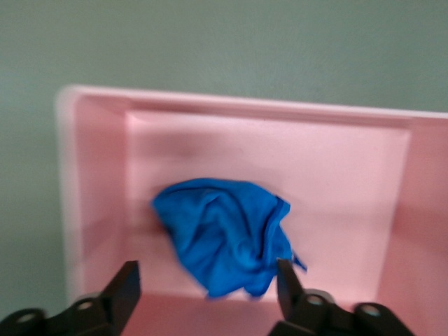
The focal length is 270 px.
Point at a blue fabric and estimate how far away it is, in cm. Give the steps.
Location: (229, 239)
Edge pixels: (208, 178), (264, 293)
Size in the image = sqrt((264 - 208)^2 + (293 - 178)^2) = 128 px
Actual size ≈ 14.2 cm
Distance from the camera = focal length * actual size / size in the image = 270 * 14.2 / 128 = 30.0 cm
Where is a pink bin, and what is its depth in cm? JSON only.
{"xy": [360, 173], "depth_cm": 30.3}
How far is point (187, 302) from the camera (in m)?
0.32
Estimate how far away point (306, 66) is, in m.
0.28
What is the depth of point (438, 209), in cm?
24.6
